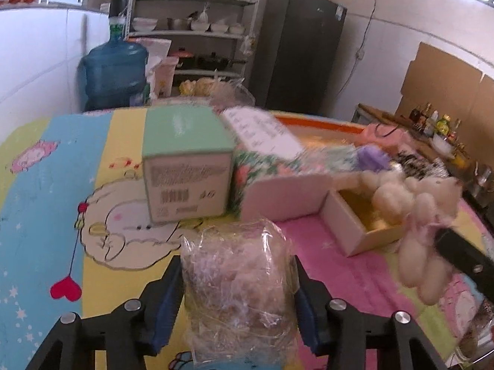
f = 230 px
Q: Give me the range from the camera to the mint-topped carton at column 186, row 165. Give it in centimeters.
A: about 15.1 centimeters
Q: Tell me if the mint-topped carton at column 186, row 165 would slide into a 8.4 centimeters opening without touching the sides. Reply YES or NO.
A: YES
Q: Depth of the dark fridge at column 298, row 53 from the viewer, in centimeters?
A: about 153.9 centimeters
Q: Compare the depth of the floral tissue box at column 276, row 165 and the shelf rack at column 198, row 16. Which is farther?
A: the shelf rack
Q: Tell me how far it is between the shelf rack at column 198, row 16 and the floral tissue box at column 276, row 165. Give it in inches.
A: about 75.1 inches
